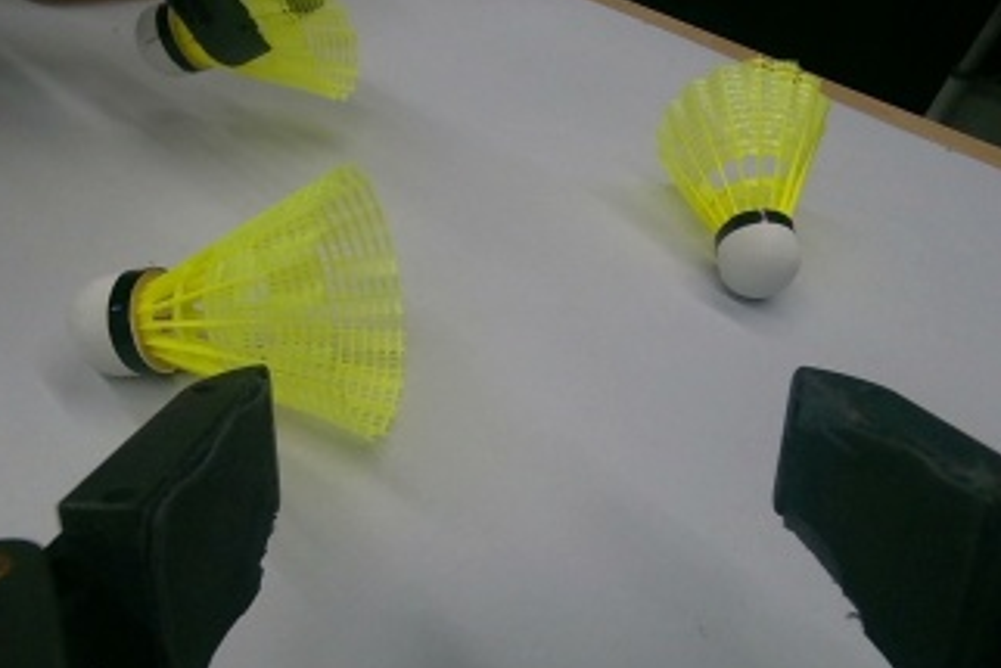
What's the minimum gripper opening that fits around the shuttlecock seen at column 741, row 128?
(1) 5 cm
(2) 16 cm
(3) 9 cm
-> 1
